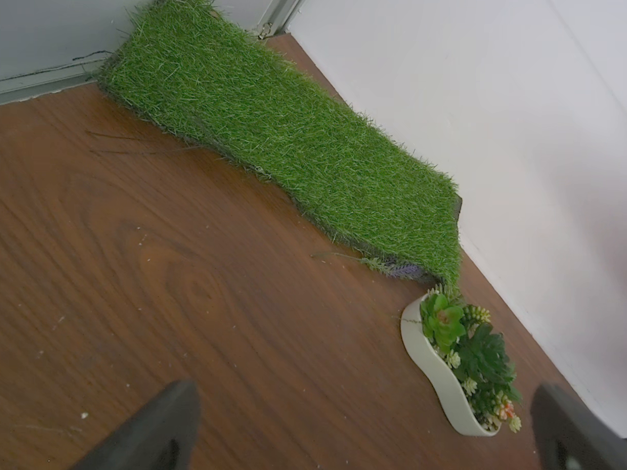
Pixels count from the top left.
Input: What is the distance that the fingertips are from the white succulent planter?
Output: The gap is 332 millimeters.
